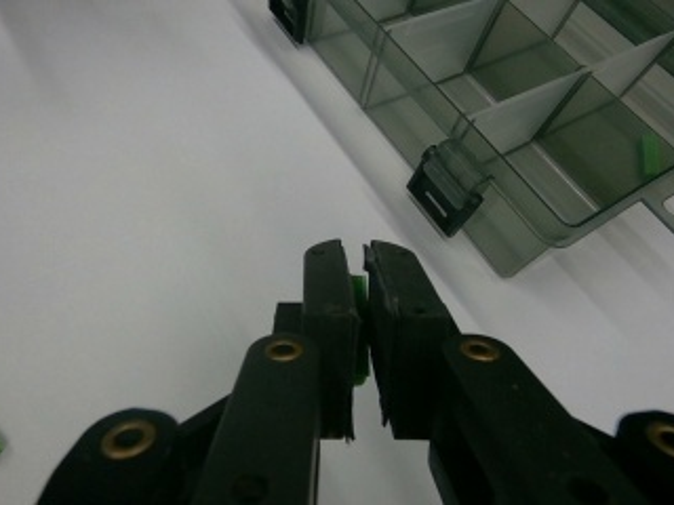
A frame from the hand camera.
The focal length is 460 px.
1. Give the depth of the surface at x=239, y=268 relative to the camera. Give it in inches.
6.3 inches.
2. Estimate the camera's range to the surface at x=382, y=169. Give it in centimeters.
19.2 centimeters.
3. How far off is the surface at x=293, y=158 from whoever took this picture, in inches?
7.3 inches.
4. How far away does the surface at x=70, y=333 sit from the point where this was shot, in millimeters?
141 millimeters.
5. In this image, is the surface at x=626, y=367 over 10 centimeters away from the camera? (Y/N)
Y.
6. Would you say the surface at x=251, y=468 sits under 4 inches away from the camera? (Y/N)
Y.
